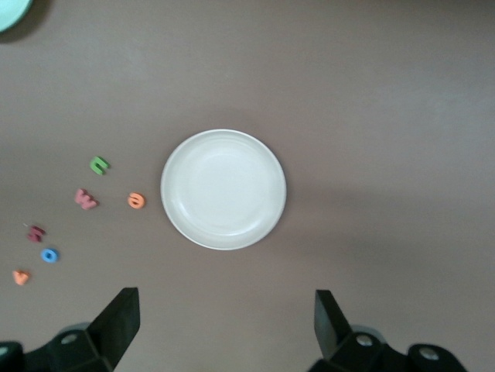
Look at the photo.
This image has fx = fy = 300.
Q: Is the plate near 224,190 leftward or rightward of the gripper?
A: left
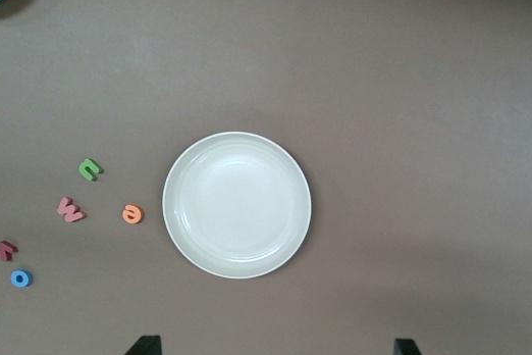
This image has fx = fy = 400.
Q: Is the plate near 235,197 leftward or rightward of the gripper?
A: left
